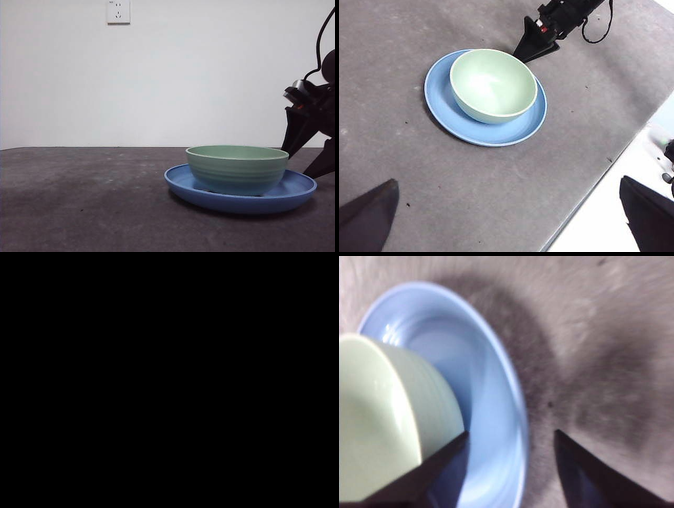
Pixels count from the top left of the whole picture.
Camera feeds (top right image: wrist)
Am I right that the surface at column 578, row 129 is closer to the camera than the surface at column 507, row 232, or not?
No.
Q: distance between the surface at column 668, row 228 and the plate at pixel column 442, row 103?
The vector from the surface at column 668, row 228 to the plate at pixel column 442, row 103 has a length of 41 cm.
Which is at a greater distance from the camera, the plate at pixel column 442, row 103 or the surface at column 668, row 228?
Of the plate at pixel column 442, row 103 and the surface at column 668, row 228, the one with the larger depth is the plate at pixel column 442, row 103.
